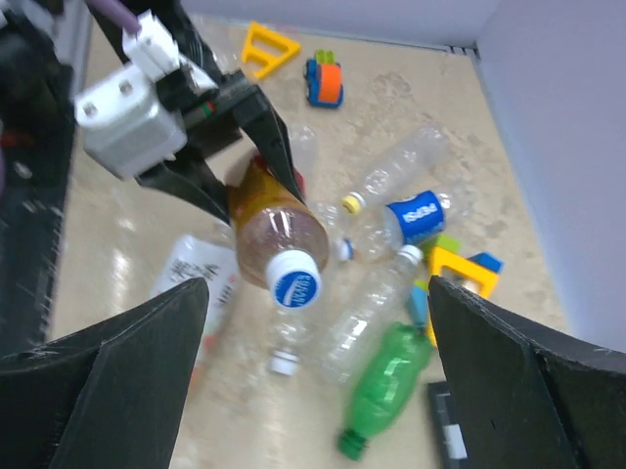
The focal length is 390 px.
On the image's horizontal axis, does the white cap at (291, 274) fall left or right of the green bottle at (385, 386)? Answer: left
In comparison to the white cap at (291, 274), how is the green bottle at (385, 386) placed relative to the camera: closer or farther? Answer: farther
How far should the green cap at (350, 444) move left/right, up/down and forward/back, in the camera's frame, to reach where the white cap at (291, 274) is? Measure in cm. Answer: 5 centimetres to the left, 21 centimetres up, 21 centimetres back
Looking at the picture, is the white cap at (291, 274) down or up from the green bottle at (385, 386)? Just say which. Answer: up
